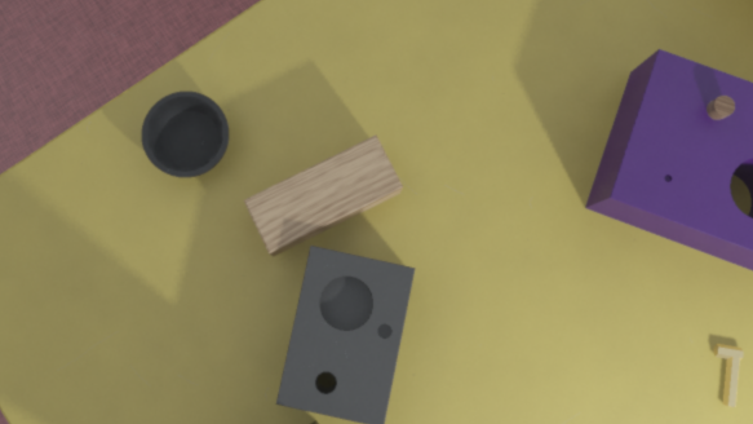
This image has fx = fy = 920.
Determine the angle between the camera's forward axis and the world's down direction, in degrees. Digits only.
6
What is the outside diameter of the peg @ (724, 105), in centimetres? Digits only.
1.3
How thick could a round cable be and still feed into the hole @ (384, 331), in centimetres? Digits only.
0.9
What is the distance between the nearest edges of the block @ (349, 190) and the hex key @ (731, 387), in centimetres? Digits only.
23.9
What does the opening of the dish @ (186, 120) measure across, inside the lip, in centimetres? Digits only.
5.3
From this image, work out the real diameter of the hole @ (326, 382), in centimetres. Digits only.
1.4
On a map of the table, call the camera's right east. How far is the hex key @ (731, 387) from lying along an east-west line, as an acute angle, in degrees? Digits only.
81
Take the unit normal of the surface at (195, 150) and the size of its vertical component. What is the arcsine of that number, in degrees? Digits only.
90
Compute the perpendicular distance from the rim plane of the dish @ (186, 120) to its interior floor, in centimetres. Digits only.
2.1
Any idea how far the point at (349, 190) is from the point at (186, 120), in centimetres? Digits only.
13.4
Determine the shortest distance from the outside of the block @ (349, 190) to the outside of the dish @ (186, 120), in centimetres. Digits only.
3.4
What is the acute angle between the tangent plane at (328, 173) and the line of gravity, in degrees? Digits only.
90
